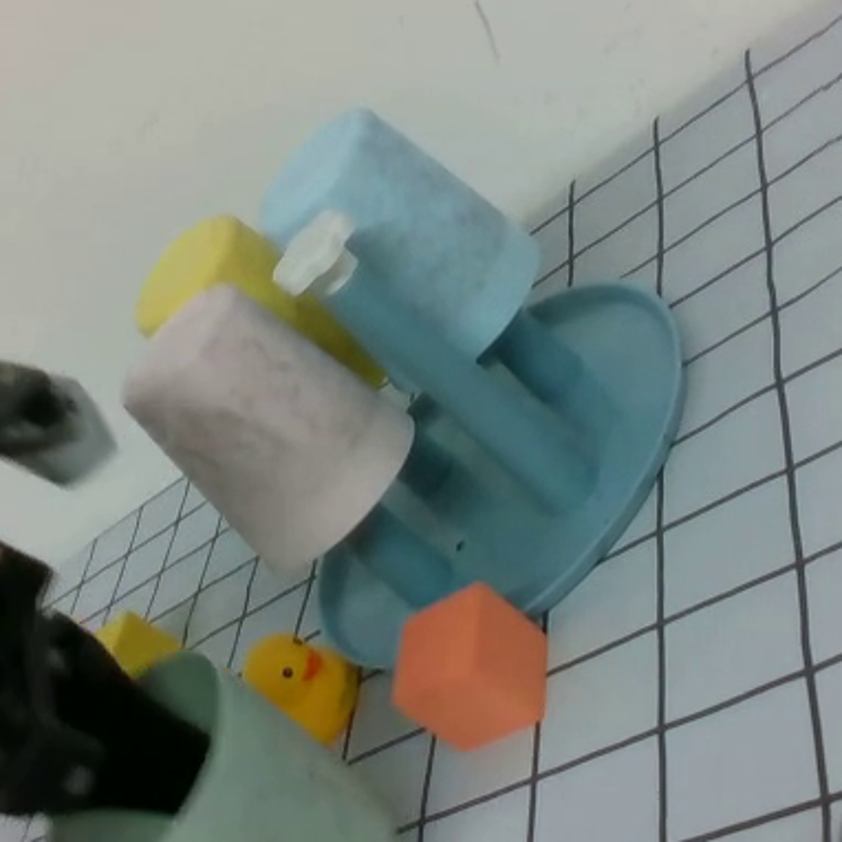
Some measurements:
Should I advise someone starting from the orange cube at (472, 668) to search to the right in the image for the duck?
no

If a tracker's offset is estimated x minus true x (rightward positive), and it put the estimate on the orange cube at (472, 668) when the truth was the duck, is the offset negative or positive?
positive

